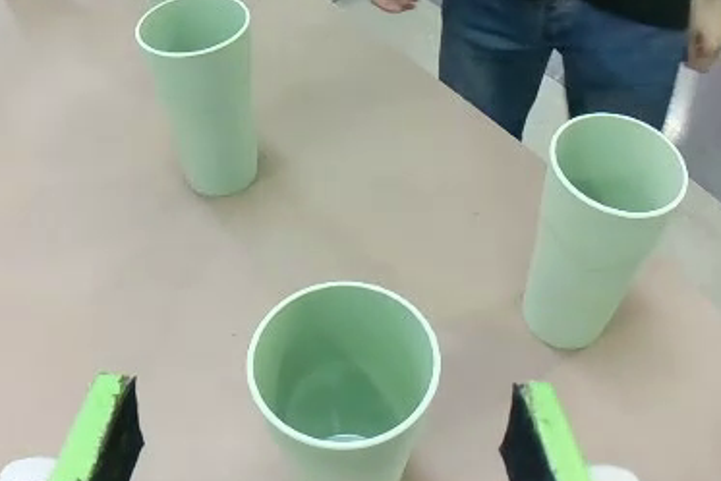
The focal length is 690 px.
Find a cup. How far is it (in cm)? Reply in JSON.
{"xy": [339, 402], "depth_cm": 38.1}
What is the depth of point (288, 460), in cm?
32.5
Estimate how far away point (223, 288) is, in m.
0.539
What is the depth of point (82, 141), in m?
0.674
